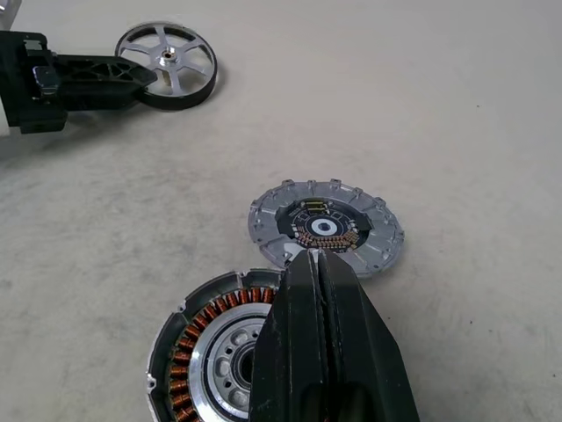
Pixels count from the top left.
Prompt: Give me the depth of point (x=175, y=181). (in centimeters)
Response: 24.8 cm

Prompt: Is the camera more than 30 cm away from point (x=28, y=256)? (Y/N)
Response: N

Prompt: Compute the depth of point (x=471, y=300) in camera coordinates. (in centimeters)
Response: 18.9 cm

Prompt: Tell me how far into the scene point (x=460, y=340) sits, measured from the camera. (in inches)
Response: 6.9 in

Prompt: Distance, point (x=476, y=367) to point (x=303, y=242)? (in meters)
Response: 0.104 m

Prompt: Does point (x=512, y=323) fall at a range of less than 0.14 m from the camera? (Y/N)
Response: N

